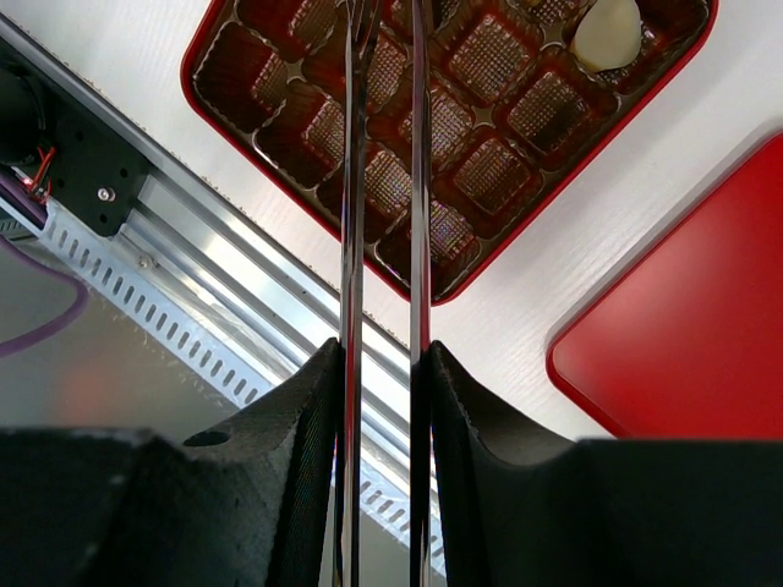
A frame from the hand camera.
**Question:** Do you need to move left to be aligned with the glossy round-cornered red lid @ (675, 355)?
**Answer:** no

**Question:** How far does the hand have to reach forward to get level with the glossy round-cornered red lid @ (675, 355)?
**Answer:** It's 6.6 cm.

